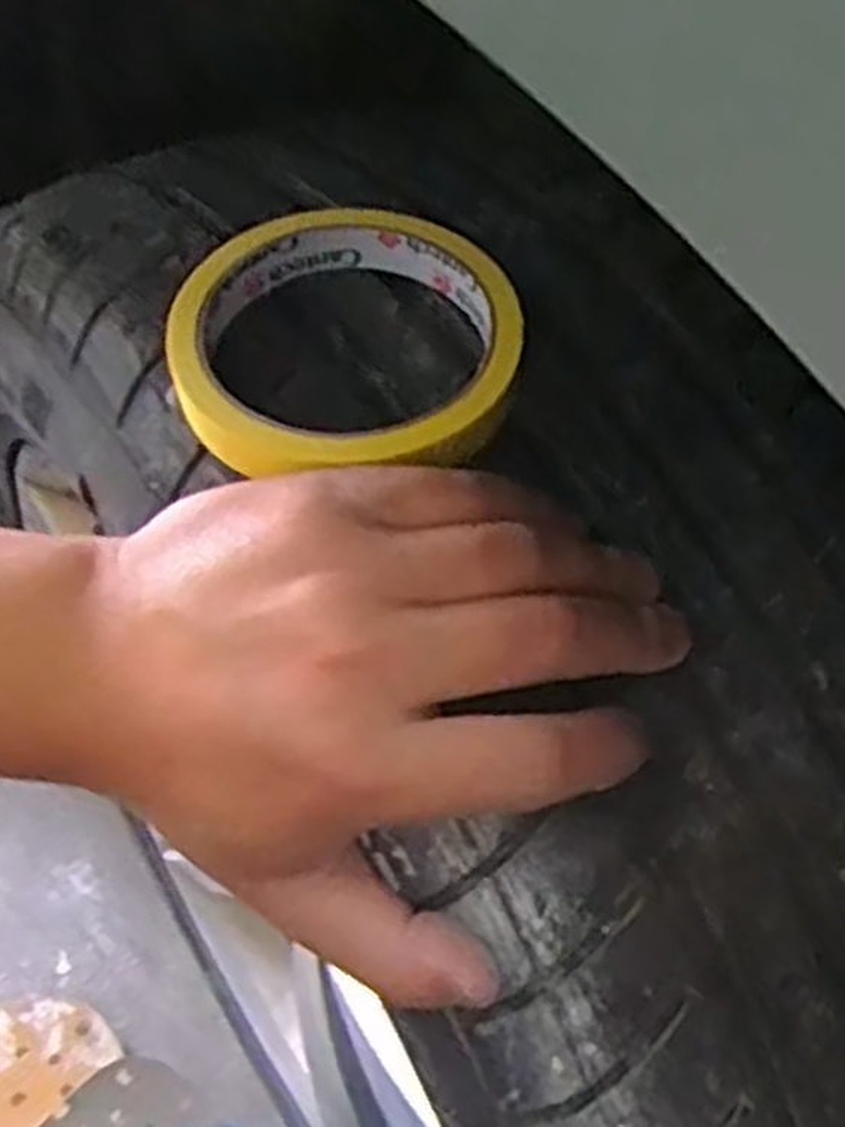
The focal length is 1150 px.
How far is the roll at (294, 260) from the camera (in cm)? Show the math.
Endpoints: (163, 342), (523, 342)
True span: about 9.8 cm
Span in pixels = 523 - 163 = 360 px
Depth = focal length * true span / span in pixels = 1150 * 9.8 / 360 = 31.3 cm
